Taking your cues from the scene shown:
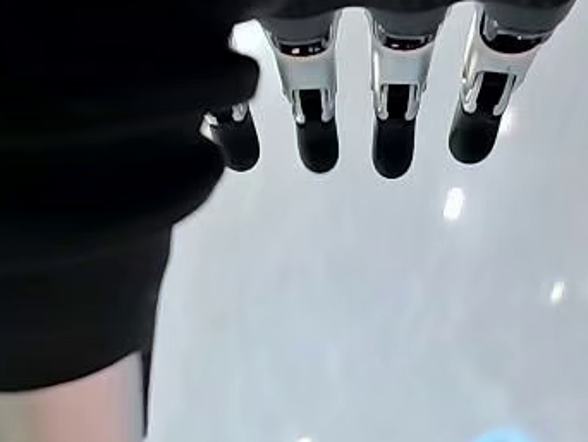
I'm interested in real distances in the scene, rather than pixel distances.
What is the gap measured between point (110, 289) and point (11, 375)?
0.53 inches

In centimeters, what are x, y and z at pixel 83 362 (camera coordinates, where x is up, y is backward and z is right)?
(-1.6, -6.0, -2.3)

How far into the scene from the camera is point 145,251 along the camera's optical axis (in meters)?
0.06

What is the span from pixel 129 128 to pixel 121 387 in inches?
1.23

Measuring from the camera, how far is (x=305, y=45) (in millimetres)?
144

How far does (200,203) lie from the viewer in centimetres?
6.4

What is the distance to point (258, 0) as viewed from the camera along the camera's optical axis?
6.3 cm

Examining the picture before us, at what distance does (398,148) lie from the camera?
0.18 metres

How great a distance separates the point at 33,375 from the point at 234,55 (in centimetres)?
4.0

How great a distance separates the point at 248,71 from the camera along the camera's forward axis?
65 millimetres

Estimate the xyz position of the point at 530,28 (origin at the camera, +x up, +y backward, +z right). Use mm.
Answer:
(42, -120, 52)

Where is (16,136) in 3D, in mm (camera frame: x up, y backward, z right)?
(7, -48, -23)

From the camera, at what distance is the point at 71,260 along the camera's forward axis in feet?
0.18

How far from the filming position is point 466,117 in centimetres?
17.2

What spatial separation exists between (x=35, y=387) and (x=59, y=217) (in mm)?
20

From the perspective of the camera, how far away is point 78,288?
0.184ft
